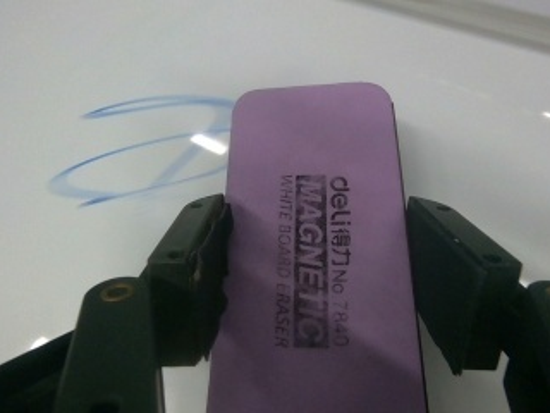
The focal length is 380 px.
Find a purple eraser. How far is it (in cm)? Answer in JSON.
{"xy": [317, 346], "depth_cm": 8.0}
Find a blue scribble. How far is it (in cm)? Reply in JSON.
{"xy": [62, 186], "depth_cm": 15.2}
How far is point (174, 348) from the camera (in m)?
0.07
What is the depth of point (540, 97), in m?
0.14
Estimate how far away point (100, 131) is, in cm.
16.0
